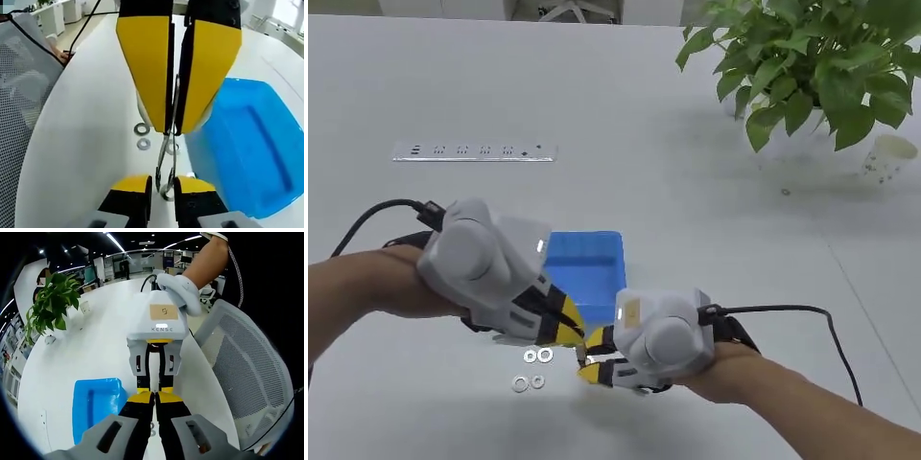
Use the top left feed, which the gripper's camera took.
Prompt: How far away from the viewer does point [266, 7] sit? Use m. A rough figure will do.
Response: About 2.52 m.

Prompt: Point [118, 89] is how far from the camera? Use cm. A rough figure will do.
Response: About 24 cm.

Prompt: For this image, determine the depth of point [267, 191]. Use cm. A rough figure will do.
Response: About 13 cm.

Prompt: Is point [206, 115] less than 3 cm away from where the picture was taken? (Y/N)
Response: N.

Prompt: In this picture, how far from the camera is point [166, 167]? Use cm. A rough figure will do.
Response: About 16 cm.

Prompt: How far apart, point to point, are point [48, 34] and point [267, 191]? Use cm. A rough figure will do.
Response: About 400 cm.

